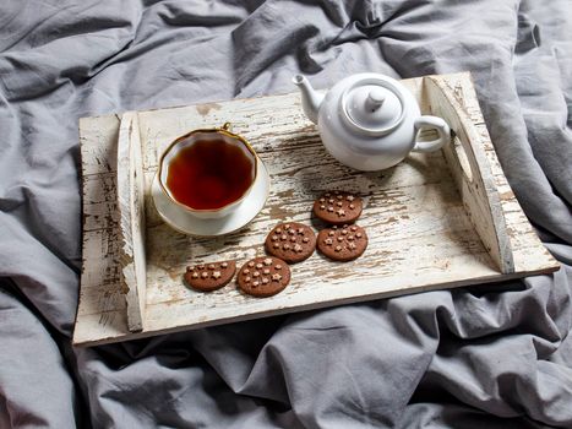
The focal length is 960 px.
The white saucer less wide than 20 cm? Write 1 for yes and 0 for no.
1

Confirm or deny: the white porcelain cup is wider than 6.8 cm. Write 1 for yes and 0 for no.
1

Is the breadth of the teapot lid smaller than 10 cm? Write 1 for yes and 0 for no.
1

Could you tell me the width of the chocolate cookie at [263, 276]?
5.6 cm

Tell me how far into the scene the white wooden tray sits, measured from the camera.
105.7 cm

